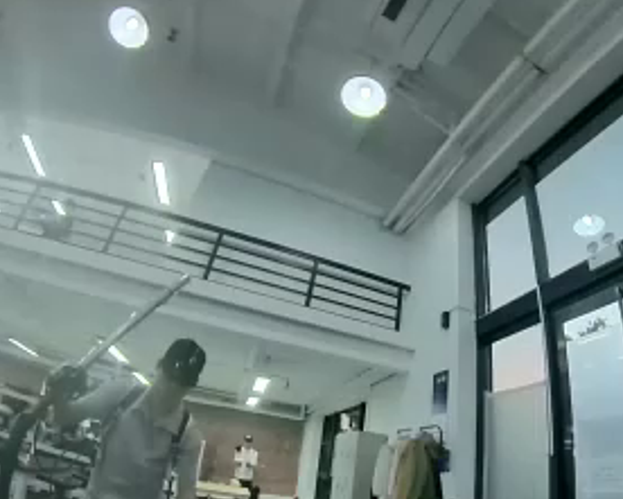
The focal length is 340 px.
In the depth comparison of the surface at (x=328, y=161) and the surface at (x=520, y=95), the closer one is the surface at (x=520, y=95).
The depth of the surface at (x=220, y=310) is 11.5ft.
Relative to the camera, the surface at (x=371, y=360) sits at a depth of 11.9ft.
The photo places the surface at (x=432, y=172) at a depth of 12.8ft.
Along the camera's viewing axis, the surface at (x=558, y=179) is 8.9ft out.
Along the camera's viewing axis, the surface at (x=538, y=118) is 9.2ft out.
